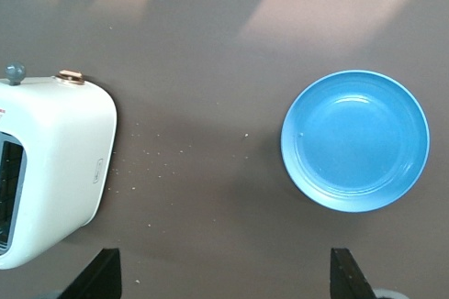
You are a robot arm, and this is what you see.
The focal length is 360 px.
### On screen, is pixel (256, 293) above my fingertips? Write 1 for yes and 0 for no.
0

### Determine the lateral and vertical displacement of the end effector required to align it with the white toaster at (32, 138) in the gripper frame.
0.228 meters to the left; 0.024 meters up

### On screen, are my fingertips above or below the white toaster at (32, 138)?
below

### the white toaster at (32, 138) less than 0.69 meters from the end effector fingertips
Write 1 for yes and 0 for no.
1

